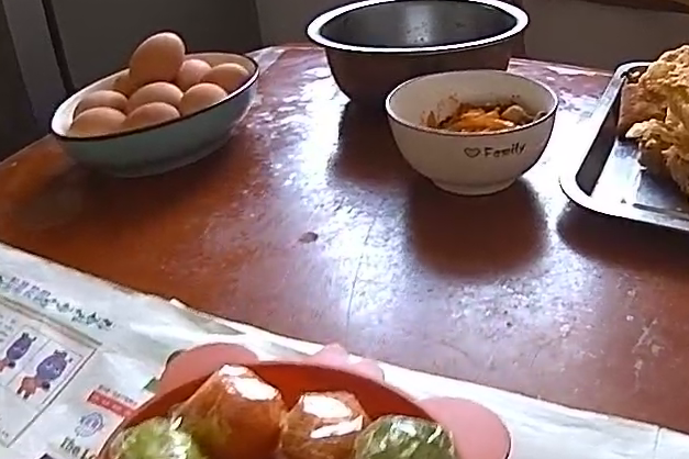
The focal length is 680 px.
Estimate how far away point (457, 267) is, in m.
0.391
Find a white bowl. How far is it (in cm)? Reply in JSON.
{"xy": [465, 163], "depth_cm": 41.2}
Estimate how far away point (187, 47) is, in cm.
109.0
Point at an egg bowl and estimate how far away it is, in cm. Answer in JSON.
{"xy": [190, 138], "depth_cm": 48.4}
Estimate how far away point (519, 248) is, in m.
0.401
